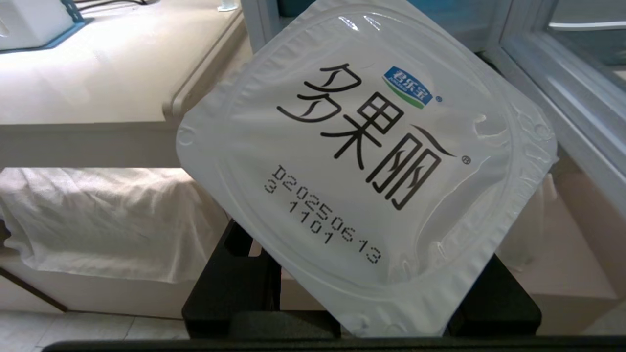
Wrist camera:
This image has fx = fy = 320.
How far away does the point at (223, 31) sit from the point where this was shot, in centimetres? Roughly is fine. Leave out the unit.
62
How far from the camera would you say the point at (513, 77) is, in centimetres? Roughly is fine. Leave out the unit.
39
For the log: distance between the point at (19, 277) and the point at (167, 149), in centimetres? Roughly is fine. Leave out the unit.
95
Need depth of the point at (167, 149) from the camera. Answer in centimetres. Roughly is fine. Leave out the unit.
51
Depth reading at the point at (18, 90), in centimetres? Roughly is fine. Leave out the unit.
58
